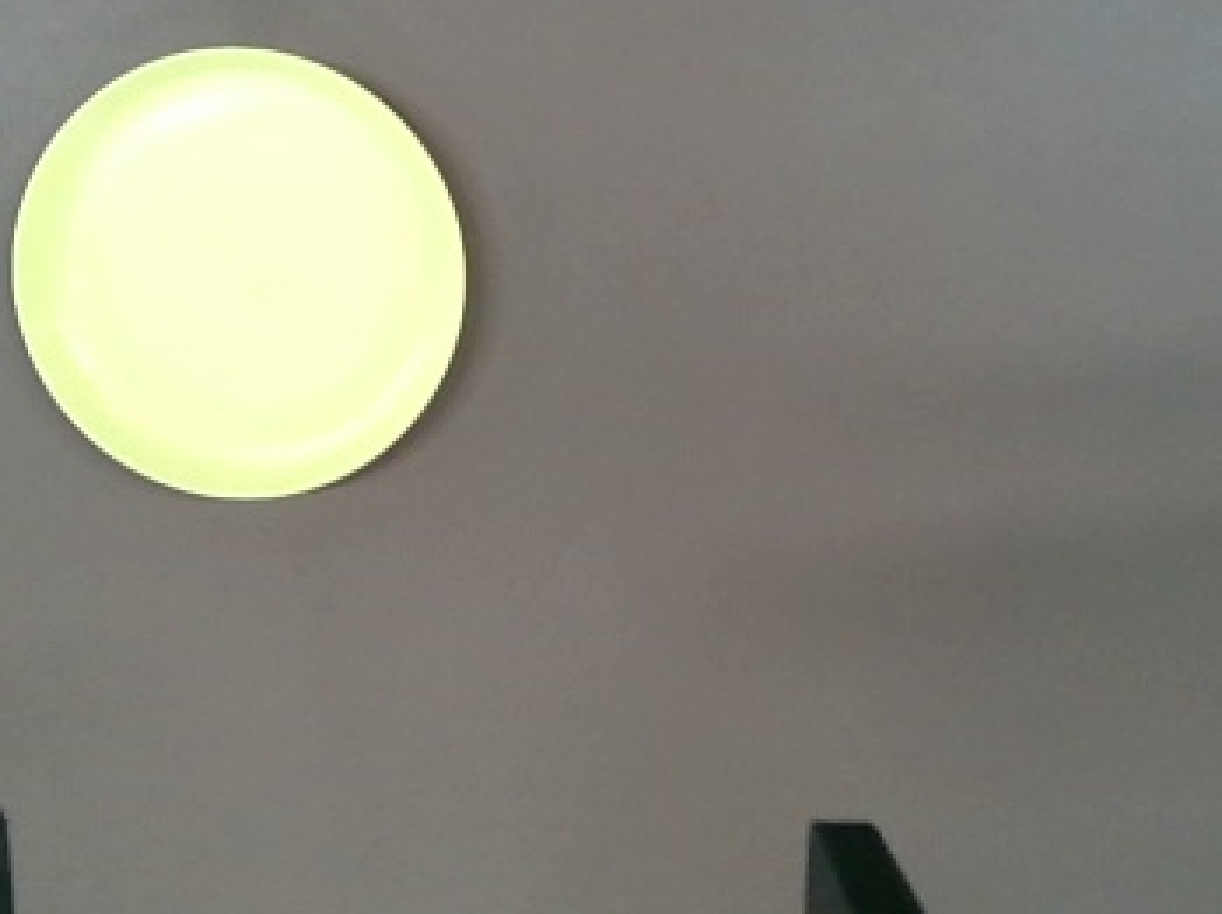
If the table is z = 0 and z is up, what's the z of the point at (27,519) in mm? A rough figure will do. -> 0 millimetres
